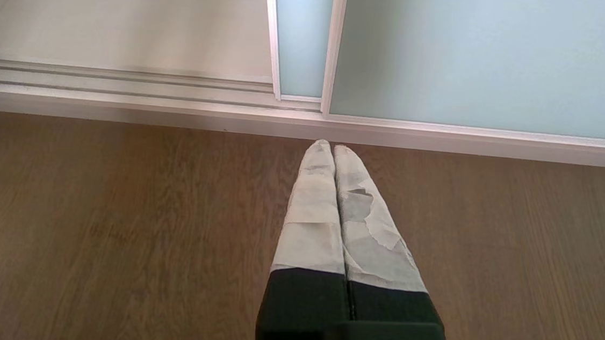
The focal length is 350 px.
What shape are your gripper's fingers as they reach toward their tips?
Tapered, with rounded tips
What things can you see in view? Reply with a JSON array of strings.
["wood-grain floor", "frosted sliding door panels", "sliding door track", "gripper fingers"]
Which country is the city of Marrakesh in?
Marrakesh is in Morocco.
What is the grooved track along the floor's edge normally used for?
Guiding sliding doors
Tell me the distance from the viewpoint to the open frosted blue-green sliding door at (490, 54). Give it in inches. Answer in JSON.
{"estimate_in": 21.8}
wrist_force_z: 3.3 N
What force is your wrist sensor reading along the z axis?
The wrist sensor reads 3.3 N along the z axis.
